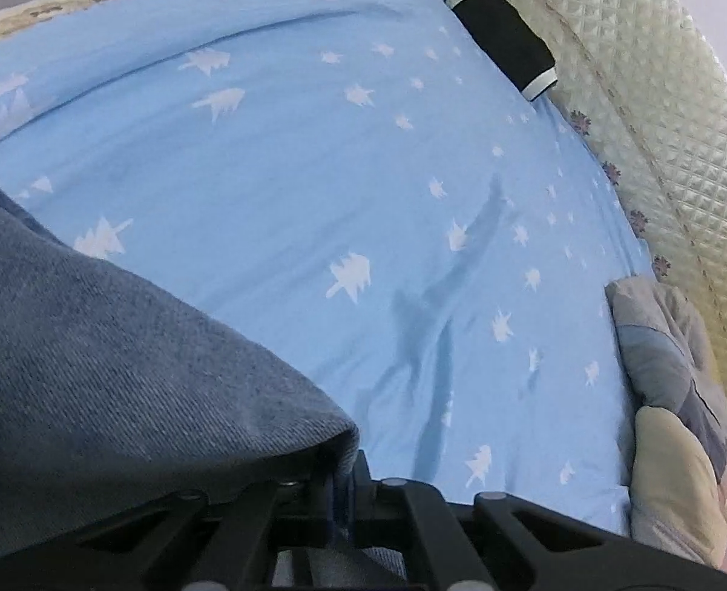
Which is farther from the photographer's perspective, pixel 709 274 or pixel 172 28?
pixel 709 274

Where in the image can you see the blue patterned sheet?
[297,182]

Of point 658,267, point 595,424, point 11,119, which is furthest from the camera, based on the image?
point 658,267

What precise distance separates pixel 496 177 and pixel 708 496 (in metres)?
0.465

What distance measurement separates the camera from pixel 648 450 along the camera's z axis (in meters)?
0.473

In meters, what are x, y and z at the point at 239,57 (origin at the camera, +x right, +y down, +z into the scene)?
(-0.087, -0.178, 0.291)

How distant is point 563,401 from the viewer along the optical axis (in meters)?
0.406

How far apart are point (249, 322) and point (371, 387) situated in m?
0.079

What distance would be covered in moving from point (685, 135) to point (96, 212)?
131.4 cm

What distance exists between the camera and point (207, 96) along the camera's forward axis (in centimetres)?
25.4

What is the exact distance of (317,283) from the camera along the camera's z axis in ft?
0.829

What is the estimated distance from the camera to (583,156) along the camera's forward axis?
3.273 feet

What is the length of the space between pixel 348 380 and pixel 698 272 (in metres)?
1.335

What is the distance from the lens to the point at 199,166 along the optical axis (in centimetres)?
22.9

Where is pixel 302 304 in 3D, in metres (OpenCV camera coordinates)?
(-0.032, 0.005, 0.239)

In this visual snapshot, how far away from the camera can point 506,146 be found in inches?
23.15

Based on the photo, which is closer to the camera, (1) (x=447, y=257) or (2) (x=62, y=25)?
(2) (x=62, y=25)

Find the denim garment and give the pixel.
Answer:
(25, 333)

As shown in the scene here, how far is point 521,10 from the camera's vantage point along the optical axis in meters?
0.960
